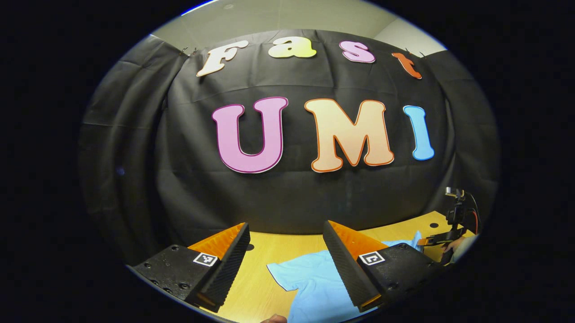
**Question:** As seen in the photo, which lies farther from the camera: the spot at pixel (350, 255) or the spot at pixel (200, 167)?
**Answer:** The spot at pixel (200, 167) is farther.

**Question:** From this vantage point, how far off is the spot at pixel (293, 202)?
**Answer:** Depth: 51.7 centimeters.

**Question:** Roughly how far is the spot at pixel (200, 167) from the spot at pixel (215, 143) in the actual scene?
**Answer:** Looks like 13.9 centimeters.

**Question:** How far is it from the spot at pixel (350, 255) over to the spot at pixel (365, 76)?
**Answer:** Around 72.8 centimeters, point to point.

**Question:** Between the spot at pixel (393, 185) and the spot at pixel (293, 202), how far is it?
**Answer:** Somewhere around 41.9 centimeters.

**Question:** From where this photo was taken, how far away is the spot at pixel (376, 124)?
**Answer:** Roughly 45.4 centimeters.

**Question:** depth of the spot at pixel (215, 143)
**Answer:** It's 51.7 centimeters away.

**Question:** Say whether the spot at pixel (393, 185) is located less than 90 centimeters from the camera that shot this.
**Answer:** Yes.

